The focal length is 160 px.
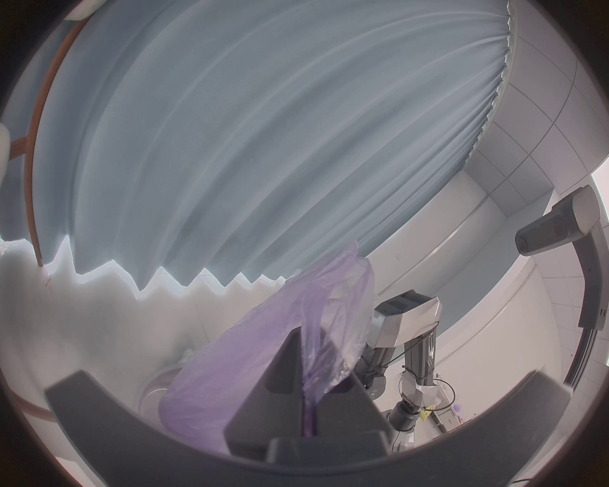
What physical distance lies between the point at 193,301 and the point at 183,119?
627 mm

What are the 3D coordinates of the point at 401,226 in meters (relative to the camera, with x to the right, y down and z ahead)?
(1.390, -0.249, 2.159)

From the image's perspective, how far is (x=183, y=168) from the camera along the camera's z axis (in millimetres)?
276

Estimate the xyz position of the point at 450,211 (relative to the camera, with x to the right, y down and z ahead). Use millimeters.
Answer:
(2140, -485, 1885)

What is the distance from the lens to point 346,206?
821mm

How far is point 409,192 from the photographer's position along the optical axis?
1174 mm

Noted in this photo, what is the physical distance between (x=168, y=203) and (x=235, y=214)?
0.186 meters

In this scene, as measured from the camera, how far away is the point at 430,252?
2.009m

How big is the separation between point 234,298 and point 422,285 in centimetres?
246.2

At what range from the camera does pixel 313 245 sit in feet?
3.304

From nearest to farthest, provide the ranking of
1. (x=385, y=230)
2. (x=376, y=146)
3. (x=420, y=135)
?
1. (x=376, y=146)
2. (x=420, y=135)
3. (x=385, y=230)

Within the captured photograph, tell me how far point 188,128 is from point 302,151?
273 millimetres

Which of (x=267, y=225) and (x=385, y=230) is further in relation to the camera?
(x=385, y=230)

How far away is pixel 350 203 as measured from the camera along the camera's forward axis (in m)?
0.812

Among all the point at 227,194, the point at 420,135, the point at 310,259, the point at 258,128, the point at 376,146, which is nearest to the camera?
the point at 258,128

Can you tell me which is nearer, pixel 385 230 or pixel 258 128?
pixel 258 128

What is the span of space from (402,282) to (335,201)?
2068mm

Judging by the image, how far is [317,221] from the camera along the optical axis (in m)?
0.776

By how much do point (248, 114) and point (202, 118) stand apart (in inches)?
3.92

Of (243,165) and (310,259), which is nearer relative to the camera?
(243,165)

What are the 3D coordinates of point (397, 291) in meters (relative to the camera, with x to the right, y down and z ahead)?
(1.369, 0.697, 2.177)

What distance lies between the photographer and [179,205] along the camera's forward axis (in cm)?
29.8

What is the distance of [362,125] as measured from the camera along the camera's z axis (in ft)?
1.559
